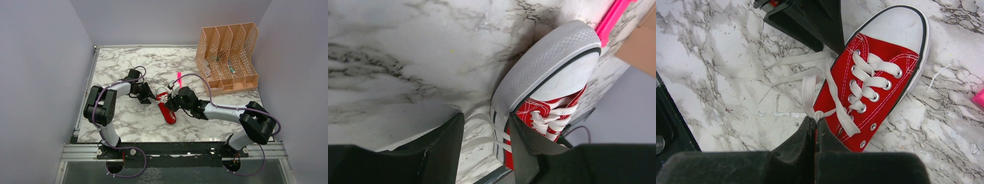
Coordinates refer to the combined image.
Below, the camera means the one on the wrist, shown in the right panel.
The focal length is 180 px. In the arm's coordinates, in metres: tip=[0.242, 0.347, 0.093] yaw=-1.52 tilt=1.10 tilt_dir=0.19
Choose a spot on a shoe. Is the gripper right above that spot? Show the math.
Shoe: at (872, 86)
Going straight down, the gripper lands at: (836, 125)
Offset right in the picture ≈ 0.047 m
Offset up in the picture ≈ 0.032 m
Picture right, in the arm's axes = (cos(yaw), sin(yaw)) = (cos(-1.52), sin(-1.52)) = (0.051, -0.999)
Picture up, in the arm's axes = (-sin(yaw), cos(yaw)) = (0.999, 0.051)
Move = offset right · picture right + offset up · picture up = 0.047 · (0.051, -0.999) + 0.032 · (0.999, 0.051) = (0.034, -0.045) m
Target = tip + move = (0.242, 0.347) + (0.034, -0.045) = (0.276, 0.302) m
Length of the move = √(0.034² + (-0.045)²) = 0.056 m
Lined up (within 0.02 m)? 0.056 ≥ 0.02, so no
